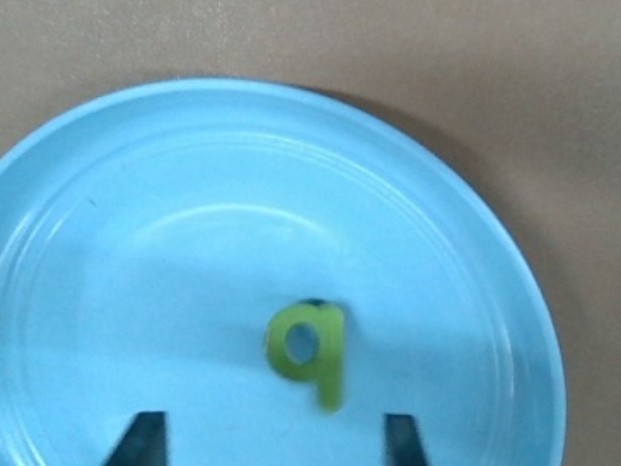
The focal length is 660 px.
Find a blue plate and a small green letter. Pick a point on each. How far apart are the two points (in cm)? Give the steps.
Blue plate: at (116, 268), depth ≈ 21.4 cm
Small green letter: at (318, 366), depth ≈ 20.9 cm
Offset in the image plane ≈ 7.2 cm
Depth offset = 21.4 - 20.9 = 0.5 cm
Straight-line distance = √(offset in the image plane² + depth offset²) = √(7.2² + 0.5²) = 7.2 cm
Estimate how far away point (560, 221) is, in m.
0.200
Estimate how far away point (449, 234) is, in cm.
18.9
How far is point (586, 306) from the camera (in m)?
0.205
